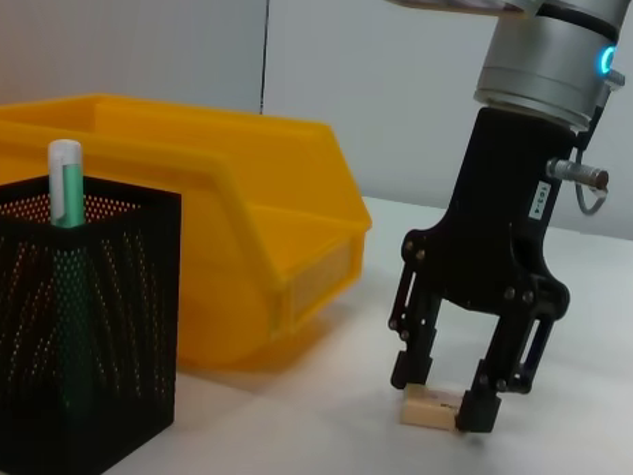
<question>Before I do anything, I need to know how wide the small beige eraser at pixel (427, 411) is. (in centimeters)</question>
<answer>1.9 cm</answer>
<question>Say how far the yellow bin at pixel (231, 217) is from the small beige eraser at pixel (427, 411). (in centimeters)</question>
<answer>13.4 cm</answer>
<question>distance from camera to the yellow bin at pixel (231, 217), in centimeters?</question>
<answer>41.7 cm</answer>
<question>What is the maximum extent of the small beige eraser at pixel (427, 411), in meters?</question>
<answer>0.027 m</answer>
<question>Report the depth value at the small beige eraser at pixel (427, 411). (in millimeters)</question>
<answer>401 mm</answer>
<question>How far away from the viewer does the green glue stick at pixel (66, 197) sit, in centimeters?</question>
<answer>38.3 cm</answer>
